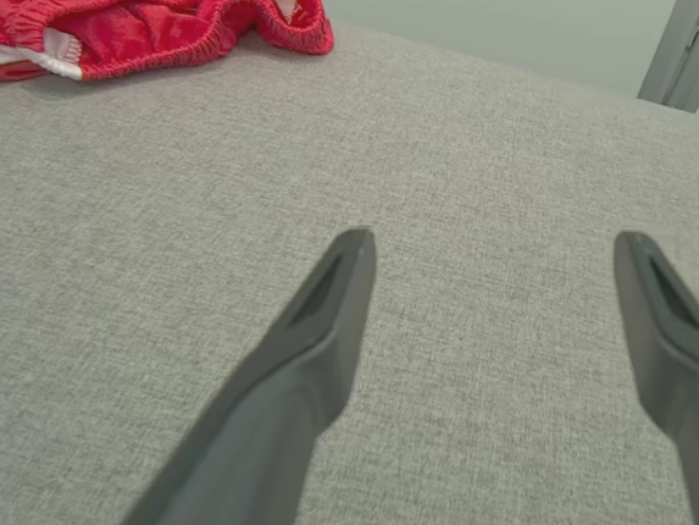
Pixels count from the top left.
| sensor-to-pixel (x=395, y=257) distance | 23.5 cm |
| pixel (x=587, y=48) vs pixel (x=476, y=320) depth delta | 41.8 cm |
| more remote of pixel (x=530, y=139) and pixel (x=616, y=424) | pixel (x=530, y=139) |
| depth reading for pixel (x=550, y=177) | 28.0 cm |
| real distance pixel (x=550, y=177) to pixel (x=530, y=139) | 3.6 cm |
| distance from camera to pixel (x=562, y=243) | 24.5 cm |
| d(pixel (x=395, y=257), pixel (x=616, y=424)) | 10.1 cm |
